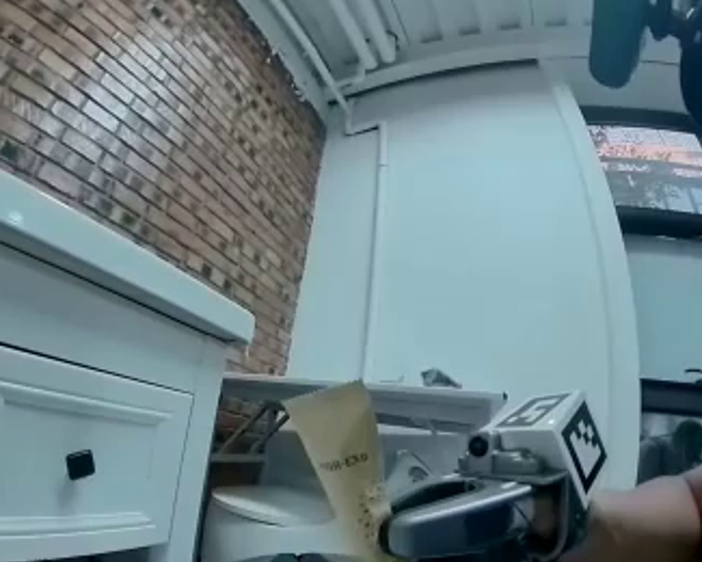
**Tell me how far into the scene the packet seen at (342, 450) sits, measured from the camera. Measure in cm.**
Roughly 15.8 cm from the viewpoint.

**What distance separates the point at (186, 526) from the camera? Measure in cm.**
Looks like 33.2 cm.

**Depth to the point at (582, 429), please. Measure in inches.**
I'd say 8.1 in.

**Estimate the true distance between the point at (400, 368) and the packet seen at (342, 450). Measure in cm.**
Around 110.6 cm.

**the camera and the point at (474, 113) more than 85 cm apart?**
yes

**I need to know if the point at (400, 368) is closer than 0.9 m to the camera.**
no

